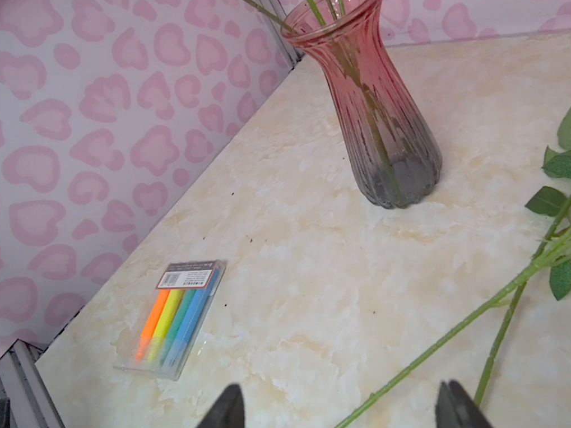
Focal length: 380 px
The camera is separated from the spot at pixel (490, 293) by thirty-one centimetres.
The camera is separated from the spot at pixel (53, 47) by sixty-two centimetres.
The camera is separated from the spot at pixel (156, 321) by fifty centimetres.
